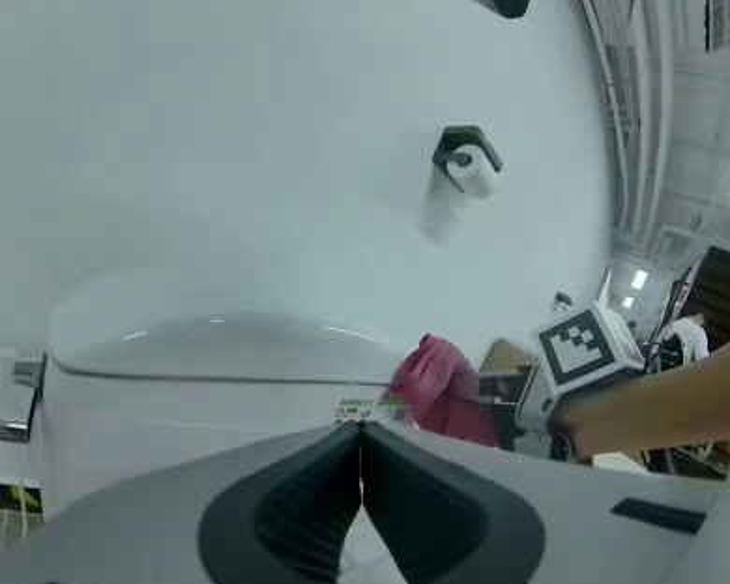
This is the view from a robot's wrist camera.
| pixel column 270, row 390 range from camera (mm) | 215 |
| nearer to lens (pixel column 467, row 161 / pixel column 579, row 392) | pixel column 579, row 392 |
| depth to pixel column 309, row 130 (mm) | 442 |
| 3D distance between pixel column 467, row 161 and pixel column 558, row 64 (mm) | 1055 |
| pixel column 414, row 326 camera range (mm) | 822 |
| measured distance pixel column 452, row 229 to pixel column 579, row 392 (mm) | 654 |
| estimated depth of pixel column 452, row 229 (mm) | 781 |
